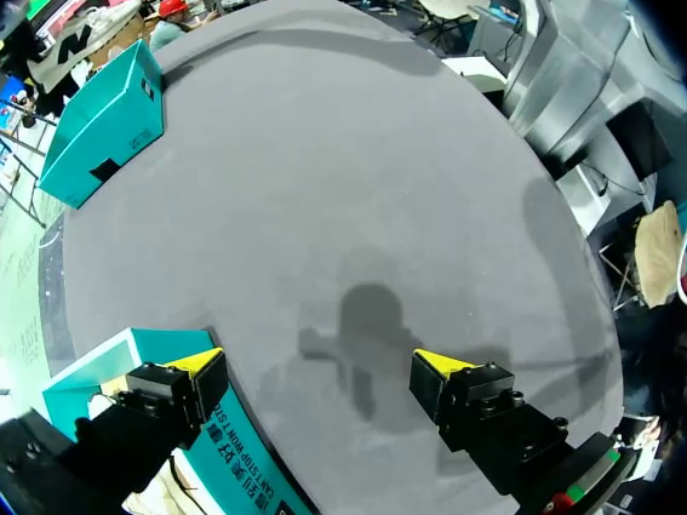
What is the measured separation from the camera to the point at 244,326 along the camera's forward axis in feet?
0.945

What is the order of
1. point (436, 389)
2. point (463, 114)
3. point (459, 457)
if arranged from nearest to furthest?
point (436, 389) → point (459, 457) → point (463, 114)

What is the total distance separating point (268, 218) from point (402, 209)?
17.6 cm

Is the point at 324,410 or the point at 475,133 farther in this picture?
the point at 475,133

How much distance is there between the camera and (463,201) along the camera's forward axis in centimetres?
32.9

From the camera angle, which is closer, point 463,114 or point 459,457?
point 459,457

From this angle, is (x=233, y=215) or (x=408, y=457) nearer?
(x=408, y=457)

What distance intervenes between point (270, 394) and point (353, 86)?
500 millimetres

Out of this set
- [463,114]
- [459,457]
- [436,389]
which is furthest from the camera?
[463,114]

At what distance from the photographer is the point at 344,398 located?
0.266 m

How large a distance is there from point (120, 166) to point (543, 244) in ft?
2.633

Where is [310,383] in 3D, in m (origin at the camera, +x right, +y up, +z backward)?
(-0.037, -0.146, -0.271)

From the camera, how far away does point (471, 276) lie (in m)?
0.302

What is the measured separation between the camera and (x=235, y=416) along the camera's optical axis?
9.19 inches

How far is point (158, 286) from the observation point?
300 millimetres

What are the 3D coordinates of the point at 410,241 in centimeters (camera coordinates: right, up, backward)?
(8.3, 2.0, -31.4)

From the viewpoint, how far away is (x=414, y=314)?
0.956ft

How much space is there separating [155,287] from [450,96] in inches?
23.58

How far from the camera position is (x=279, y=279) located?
0.303m

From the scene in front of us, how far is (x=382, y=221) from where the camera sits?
1.055ft

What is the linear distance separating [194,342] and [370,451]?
0.811 feet

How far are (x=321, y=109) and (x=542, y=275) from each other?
43.5 centimetres

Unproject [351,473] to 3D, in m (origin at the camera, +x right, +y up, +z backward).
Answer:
(0.015, -0.270, -0.238)
